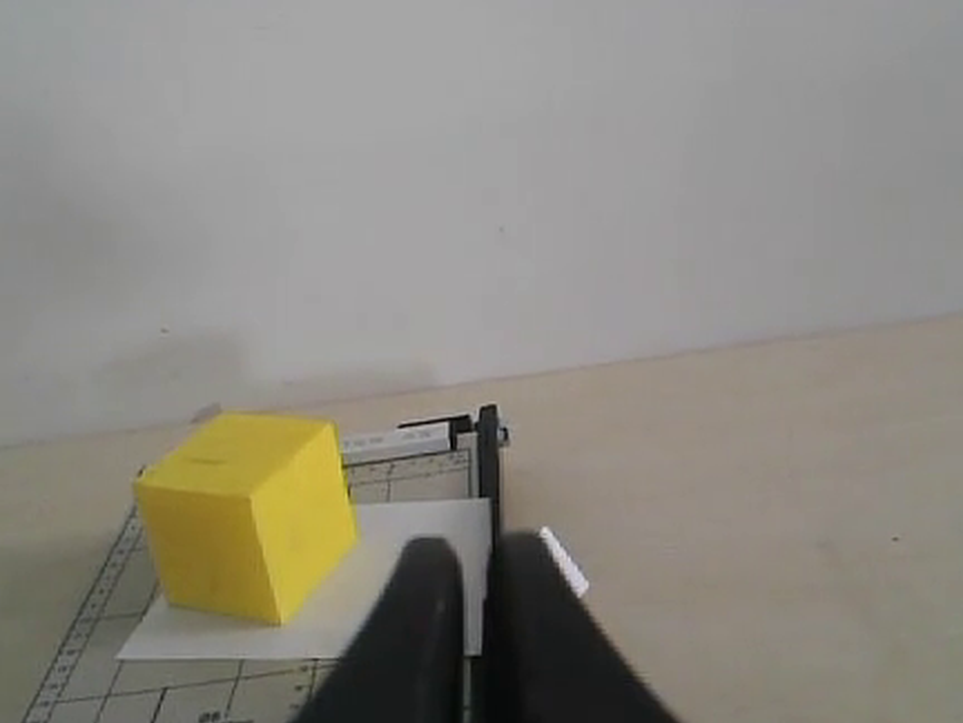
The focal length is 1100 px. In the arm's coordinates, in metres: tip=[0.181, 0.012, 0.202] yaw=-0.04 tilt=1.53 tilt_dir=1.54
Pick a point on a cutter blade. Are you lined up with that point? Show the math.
Cutter blade: pixel (487, 478)
Going straight down, the gripper lands: below the image
Gap right in the image ≈ -0.025 m
Gap up in the image ≈ 0.353 m
Image right, in the arm's axes = (cos(yaw), sin(yaw)) = (cos(-0.04), sin(-0.04)) = (0.999, -0.040)
Image up, in the arm's axes = (-sin(yaw), cos(yaw)) = (0.040, 0.999)
Move = gap right · image right + gap up · image up = -0.025 · (0.999, -0.040) + 0.353 · (0.040, 0.999) = (-0.011, 0.354) m
Goal = tip + move = (0.181, 0.012) + (-0.011, 0.354) = (0.170, 0.366) m
Distance to move = √((-0.011)² + 0.354²) = 0.354 m
Lined up (within 0.02 m)? 0.354 ≥ 0.02, so no
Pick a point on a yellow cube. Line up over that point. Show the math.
Yellow cube: pixel (246, 512)
Going straight down, the gripper lands: below the image
Gap right in the image ≈ -0.112 m
Gap up in the image ≈ 0.265 m
Image right, in the arm's axes = (cos(yaw), sin(yaw)) = (cos(-0.04), sin(-0.04)) = (0.999, -0.040)
Image up, in the arm's axes = (-sin(yaw), cos(yaw)) = (0.040, 0.999)
Move = gap right · image right + gap up · image up = -0.112 · (0.999, -0.040) + 0.265 · (0.040, 0.999) = (-0.101, 0.269) m
Goal = tip + move = (0.181, 0.012) + (-0.101, 0.269) = (0.080, 0.281) m
Distance to move = √((-0.101)² + 0.269²) = 0.287 m
Already lined up (within 0.02 m)? 0.287 ≥ 0.02, so no
